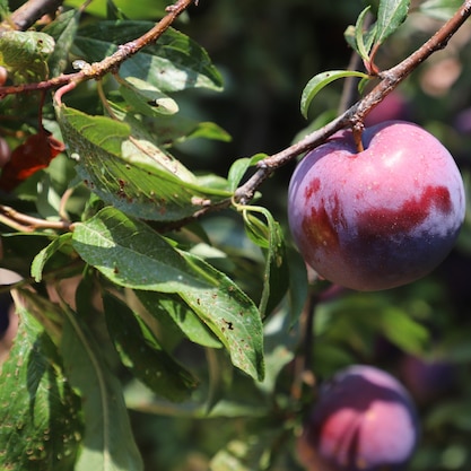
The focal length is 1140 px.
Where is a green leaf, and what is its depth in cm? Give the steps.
Pixel: (173, 276)
Edge pixels: (87, 221), (261, 341)
Size in pixels = √((261 − 87)² + (341 − 221)²) = 211 px
Physical size ≈ 6.5 cm
Depth = focal length × physical size / size in pixels = 1140 × 6.5 / 211 = 35.1 cm
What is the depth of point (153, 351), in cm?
39.6
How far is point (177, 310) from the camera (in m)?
0.371
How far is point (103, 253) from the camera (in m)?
0.353
